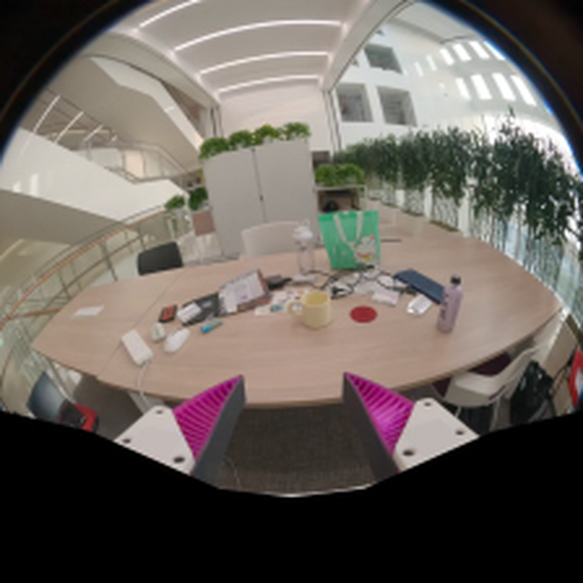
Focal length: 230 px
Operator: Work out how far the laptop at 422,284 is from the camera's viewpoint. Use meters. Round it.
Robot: about 0.81 m
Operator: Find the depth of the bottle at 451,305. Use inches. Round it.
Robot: about 21 in
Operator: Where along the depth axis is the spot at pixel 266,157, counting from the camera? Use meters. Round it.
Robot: about 2.80 m
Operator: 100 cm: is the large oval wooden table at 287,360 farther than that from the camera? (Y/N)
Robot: N
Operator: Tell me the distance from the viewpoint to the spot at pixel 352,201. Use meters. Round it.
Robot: about 3.34 m
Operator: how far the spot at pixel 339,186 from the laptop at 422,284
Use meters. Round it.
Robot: about 2.78 m
